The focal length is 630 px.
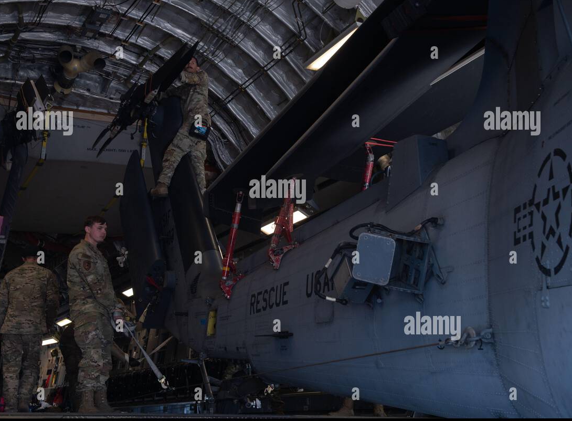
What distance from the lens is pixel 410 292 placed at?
12.2ft

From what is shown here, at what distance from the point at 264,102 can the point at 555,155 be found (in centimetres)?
822

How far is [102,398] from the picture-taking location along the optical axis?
599 centimetres

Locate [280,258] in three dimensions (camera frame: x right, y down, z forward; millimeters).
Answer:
(-51, 440, 5814)

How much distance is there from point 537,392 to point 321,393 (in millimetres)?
5293

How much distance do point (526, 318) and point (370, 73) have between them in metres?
2.18

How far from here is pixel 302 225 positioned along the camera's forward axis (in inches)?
236

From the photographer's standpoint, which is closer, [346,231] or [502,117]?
[502,117]

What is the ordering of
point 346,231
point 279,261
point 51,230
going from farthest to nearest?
point 51,230
point 279,261
point 346,231

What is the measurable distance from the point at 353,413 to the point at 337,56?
4.06m

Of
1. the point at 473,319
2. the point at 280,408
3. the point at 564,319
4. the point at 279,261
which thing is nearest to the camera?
the point at 564,319

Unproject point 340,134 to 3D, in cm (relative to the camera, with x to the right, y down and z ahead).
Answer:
(43, -60, 501)

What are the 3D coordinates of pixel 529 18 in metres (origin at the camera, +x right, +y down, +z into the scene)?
(1.41, -1.11, 3.70)

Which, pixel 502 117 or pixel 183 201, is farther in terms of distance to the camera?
pixel 183 201

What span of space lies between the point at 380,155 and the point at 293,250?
1376mm

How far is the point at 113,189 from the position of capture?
12295 mm

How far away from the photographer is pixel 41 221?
542 inches

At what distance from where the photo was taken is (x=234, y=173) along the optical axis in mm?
6133

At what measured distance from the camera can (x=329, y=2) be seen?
9324 millimetres

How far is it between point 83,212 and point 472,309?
11507 millimetres

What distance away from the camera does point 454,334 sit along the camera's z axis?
3293 mm

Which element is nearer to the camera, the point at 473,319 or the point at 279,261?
the point at 473,319

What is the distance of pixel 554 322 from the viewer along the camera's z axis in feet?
8.69
